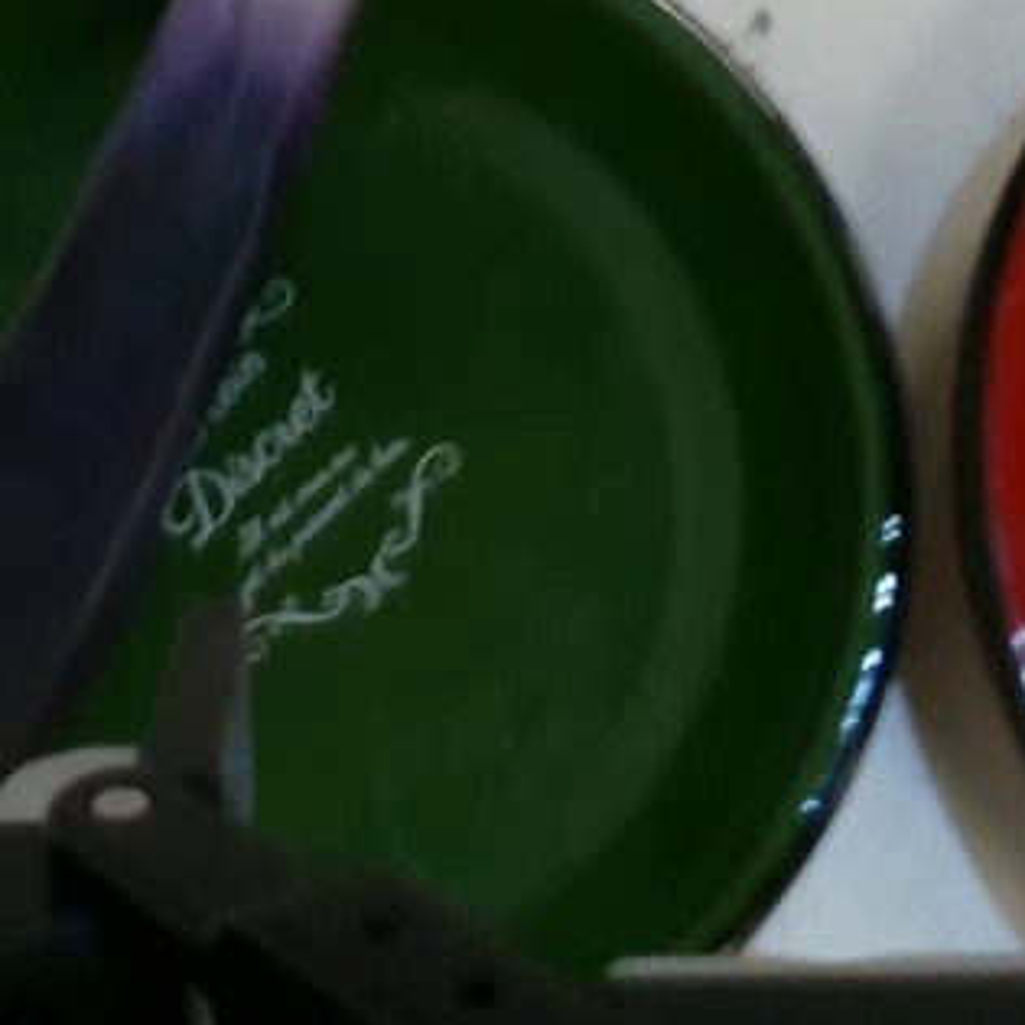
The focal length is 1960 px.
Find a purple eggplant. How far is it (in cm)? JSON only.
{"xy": [27, 541], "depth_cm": 30.7}
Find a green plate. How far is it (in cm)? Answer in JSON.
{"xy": [541, 486], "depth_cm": 34.6}
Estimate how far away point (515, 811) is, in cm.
33.2
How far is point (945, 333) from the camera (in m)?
0.348
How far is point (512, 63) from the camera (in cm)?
35.7
